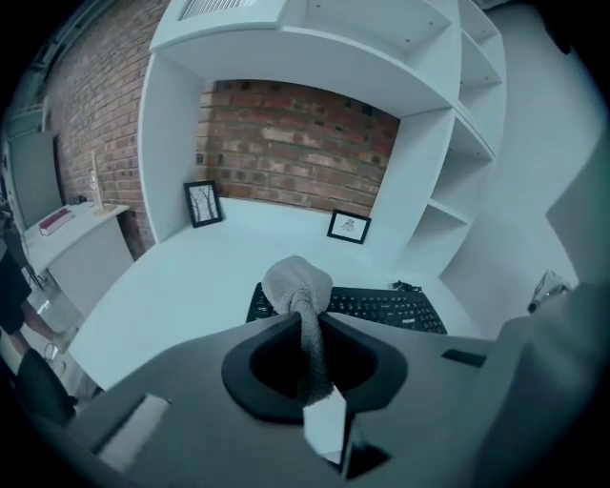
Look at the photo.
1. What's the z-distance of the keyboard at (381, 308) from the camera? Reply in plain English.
Looking through the camera, the keyboard at (381, 308) is about 277 millimetres away.
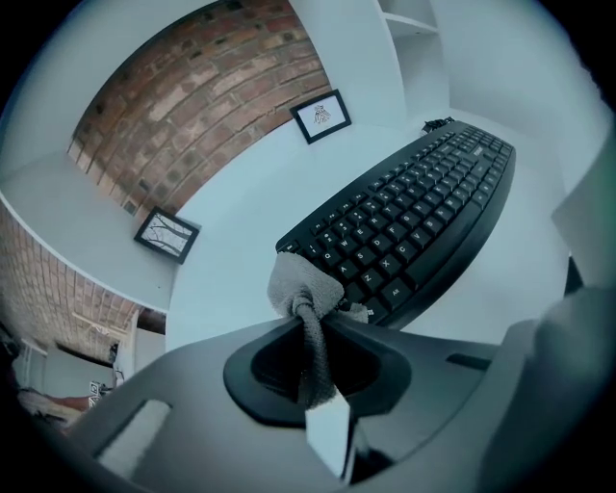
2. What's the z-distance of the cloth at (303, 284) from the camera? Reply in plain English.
Looking through the camera, the cloth at (303, 284) is about 112 millimetres away.
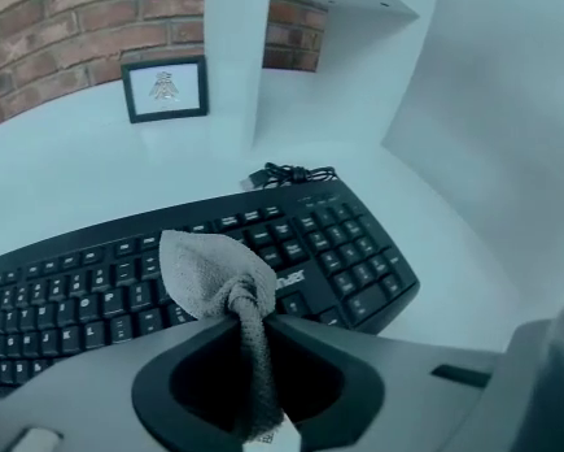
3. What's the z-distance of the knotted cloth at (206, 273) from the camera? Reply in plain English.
Looking through the camera, the knotted cloth at (206, 273) is about 110 millimetres away.
